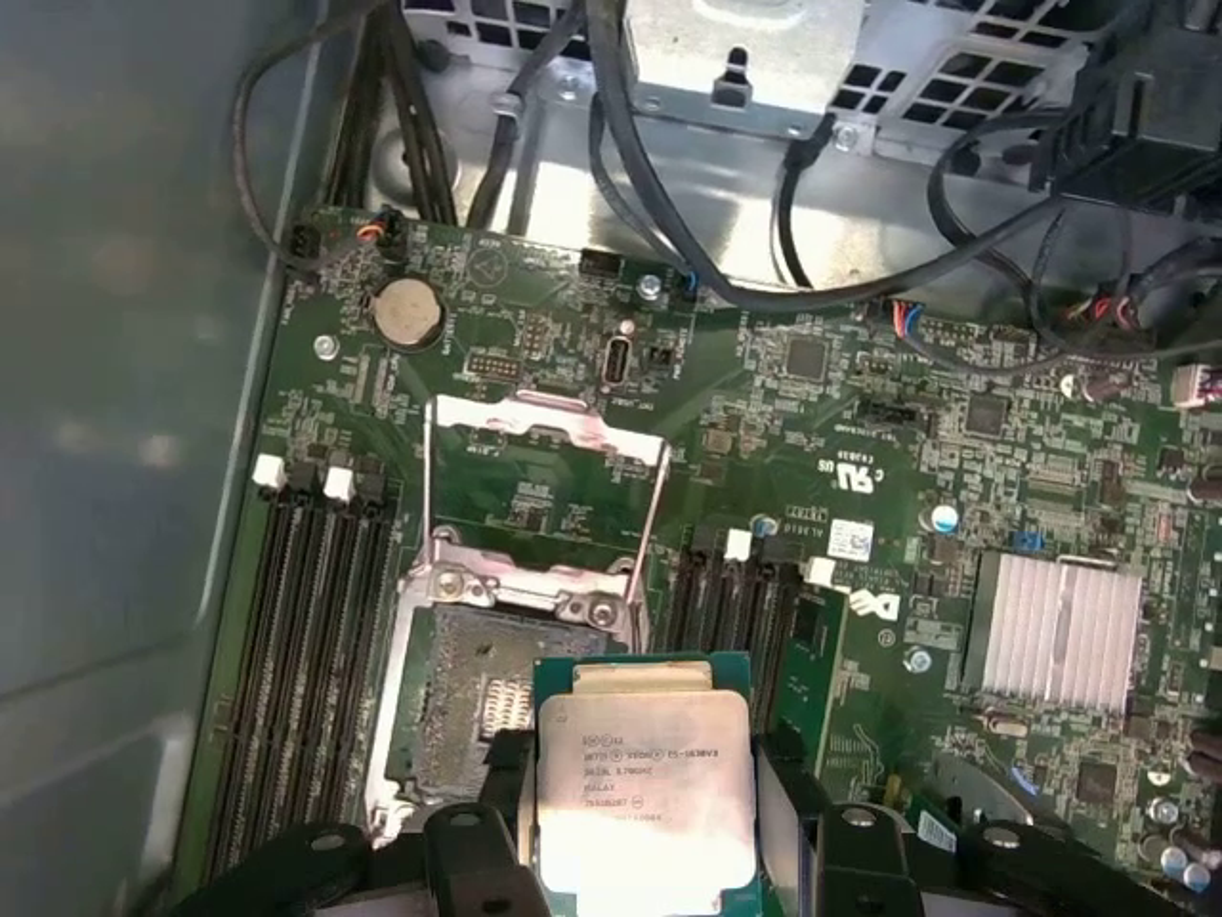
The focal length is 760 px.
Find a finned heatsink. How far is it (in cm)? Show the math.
Pixel: (1054, 625)
Opposite edges: (974, 620), (1133, 645)
Size in pixels = √((1133 - 974)² + (645 - 620)²) = 161 px
Physical size ≈ 4.7 cm
Distance from the camera = focal length × physical size / size in pixels = 760 × 4.7 / 161 = 22.2 cm
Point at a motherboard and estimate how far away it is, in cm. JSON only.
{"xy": [957, 564], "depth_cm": 23.2}
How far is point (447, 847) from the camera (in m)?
0.10
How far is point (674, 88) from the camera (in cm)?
15.4
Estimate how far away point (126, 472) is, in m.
0.18
